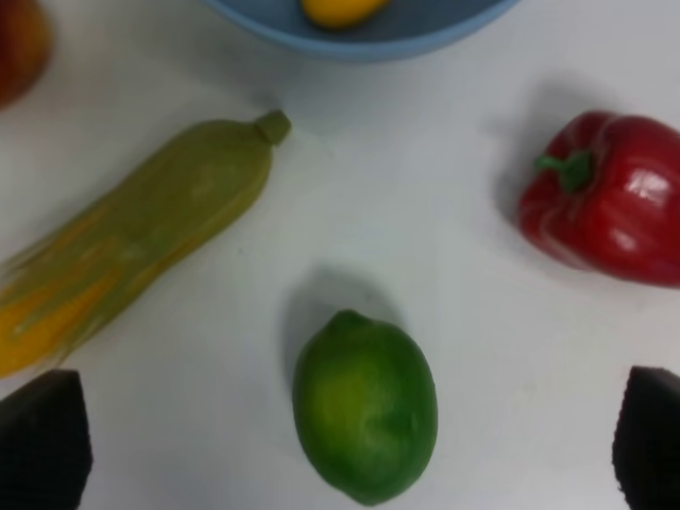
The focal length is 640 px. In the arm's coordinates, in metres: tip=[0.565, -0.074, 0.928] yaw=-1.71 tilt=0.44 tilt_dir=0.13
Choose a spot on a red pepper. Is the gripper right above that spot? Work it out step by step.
Red pepper: at (600, 206)
Spot straight below the gripper: (390, 347)
Error right in the picture ≈ 0.077 m
Error up in the picture ≈ 0.052 m
Picture right, in the arm's axes = (cos(yaw), sin(yaw)) = (cos(-1.71), sin(-1.71)) = (-0.139, -0.990)
Picture up, in the arm's axes = (-sin(yaw), cos(yaw)) = (0.990, -0.139)
Move = error right * picture right + error up * picture up = 0.077 * (-0.139, -0.990) + 0.052 * (0.990, -0.139) = (0.041, -0.083) m
Goal = tip + move = (0.565, -0.074) + (0.041, -0.083) = (0.606, -0.157) m
Distance to move = sqrt(0.041^2 + (-0.083)^2) = 0.093 m
Lined up (within 0.02 m)? 0.093 >= 0.02, so no
